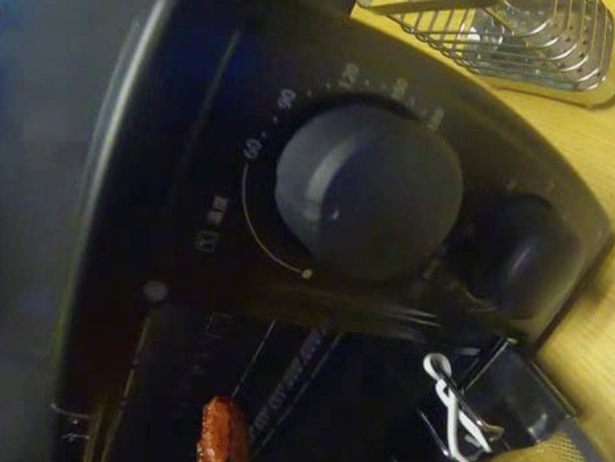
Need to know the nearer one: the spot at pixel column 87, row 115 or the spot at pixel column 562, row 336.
the spot at pixel column 562, row 336

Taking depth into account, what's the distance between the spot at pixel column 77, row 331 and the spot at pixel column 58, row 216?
approx. 34.7 centimetres

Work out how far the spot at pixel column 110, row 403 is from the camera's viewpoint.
approx. 8.7 centimetres

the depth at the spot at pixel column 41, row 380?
approx. 41.6 centimetres

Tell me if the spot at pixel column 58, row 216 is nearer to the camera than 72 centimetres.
yes

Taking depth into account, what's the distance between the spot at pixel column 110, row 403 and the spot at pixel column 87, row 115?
approx. 33.9 centimetres

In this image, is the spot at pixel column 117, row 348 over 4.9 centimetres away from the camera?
yes

